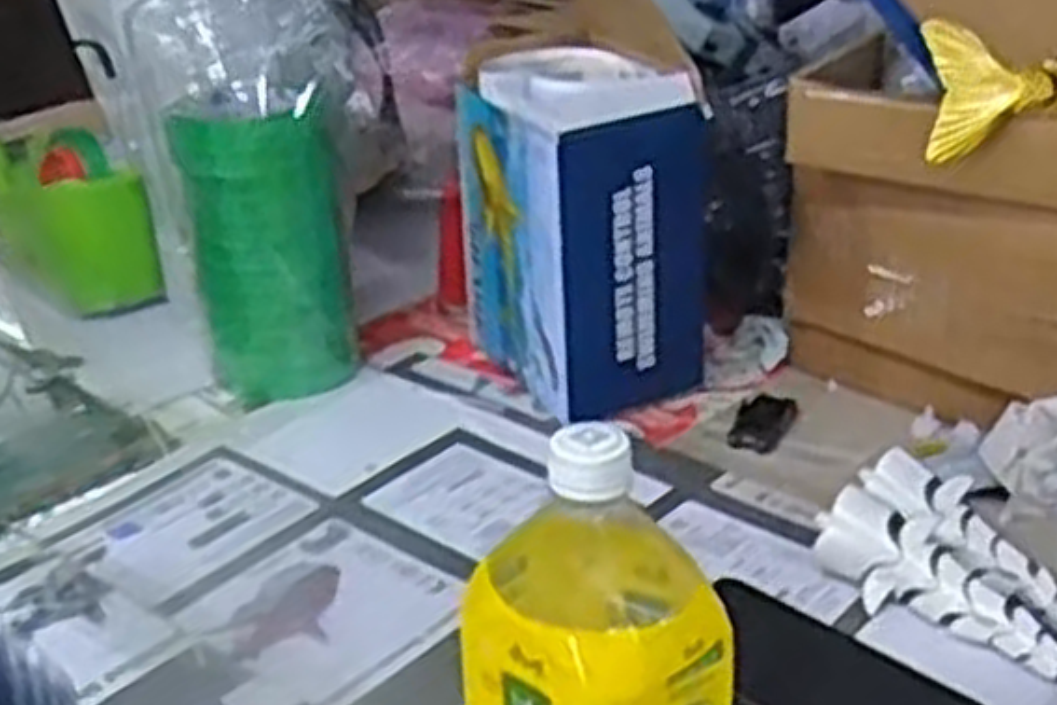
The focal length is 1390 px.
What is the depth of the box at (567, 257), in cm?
95.6
